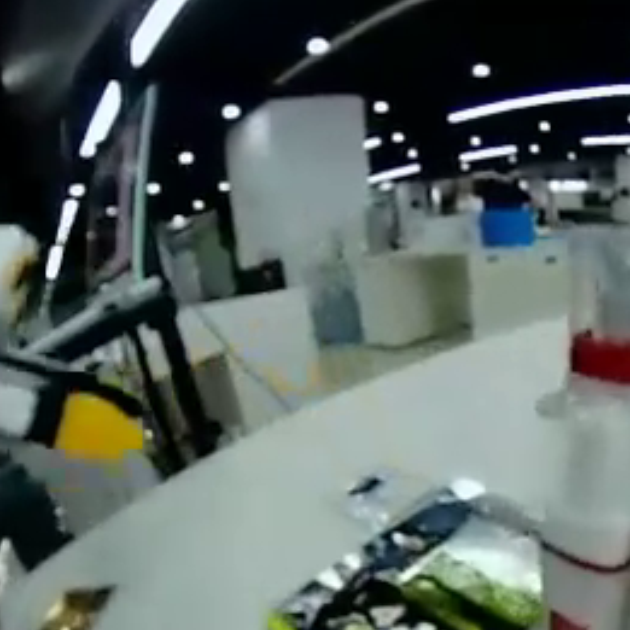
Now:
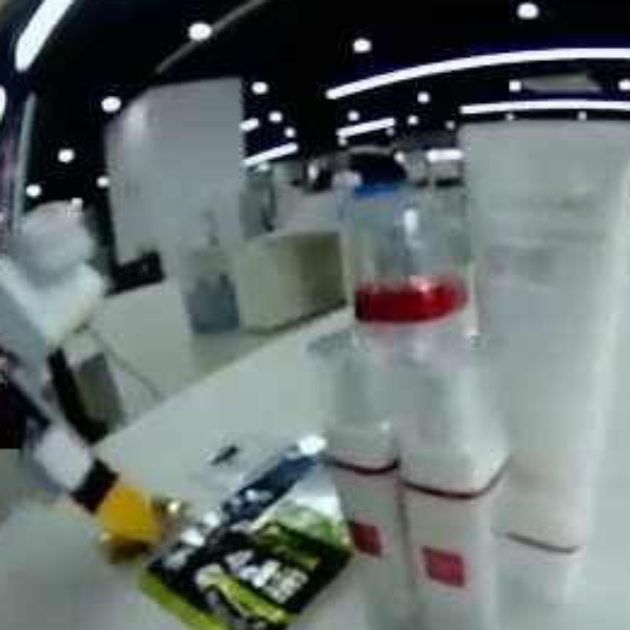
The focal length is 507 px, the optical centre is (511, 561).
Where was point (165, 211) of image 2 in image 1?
[288, 220]
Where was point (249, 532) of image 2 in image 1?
[397, 583]
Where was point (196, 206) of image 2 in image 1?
[320, 218]
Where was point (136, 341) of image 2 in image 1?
[259, 345]
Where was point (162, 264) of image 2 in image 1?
[285, 272]
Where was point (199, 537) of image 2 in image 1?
[337, 580]
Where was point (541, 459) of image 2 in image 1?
out of view
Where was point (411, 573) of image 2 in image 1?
out of view
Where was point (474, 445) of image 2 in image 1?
out of view
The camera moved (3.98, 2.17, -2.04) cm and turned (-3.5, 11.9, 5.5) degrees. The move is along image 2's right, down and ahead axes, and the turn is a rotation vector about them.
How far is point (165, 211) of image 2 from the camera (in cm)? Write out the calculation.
Match in image 1: (288, 220)
Lens distortion: too large to triangulate
Depth ≈ 244.4 cm
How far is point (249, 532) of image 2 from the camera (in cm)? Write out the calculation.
Match in image 1: (397, 583)
Lens distortion: too large to triangulate
Depth ≈ 26.5 cm
